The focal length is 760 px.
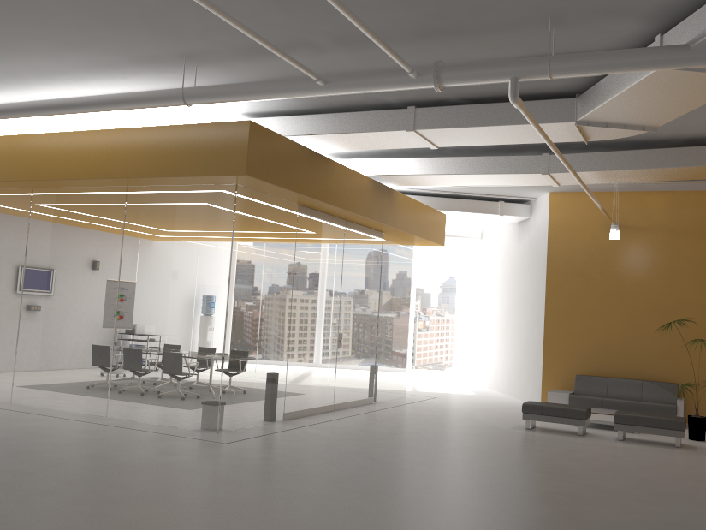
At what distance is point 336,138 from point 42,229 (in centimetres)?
474

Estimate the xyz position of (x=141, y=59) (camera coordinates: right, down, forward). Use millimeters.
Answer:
(-2515, -2443, 8972)

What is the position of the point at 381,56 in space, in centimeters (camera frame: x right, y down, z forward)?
(31, -230, 837)

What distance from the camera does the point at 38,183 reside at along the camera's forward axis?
11209 mm

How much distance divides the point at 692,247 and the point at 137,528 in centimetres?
1258

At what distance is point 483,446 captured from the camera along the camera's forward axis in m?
10.2

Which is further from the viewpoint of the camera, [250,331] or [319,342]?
[319,342]

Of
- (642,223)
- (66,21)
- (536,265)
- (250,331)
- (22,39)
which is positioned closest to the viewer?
(66,21)

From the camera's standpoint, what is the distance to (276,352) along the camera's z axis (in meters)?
11.2

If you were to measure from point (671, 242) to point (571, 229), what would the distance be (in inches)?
76.5

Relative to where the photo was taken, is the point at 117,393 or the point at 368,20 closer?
the point at 368,20

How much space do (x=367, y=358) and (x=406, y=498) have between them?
730cm

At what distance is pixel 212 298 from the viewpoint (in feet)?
33.1

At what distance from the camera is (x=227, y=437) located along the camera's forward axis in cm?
961

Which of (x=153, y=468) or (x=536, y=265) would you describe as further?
(x=536, y=265)

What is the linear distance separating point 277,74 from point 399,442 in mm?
5007

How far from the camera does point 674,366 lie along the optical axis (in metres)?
14.8

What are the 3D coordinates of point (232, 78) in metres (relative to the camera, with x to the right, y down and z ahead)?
(-1.52, -2.34, 9.49)

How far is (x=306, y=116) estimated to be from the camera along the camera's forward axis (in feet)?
34.9

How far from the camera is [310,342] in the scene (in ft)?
39.9

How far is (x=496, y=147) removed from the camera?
12.3m

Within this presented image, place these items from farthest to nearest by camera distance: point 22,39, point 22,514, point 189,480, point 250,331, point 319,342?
point 319,342 > point 250,331 > point 22,39 > point 189,480 > point 22,514

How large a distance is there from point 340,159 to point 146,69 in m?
4.59
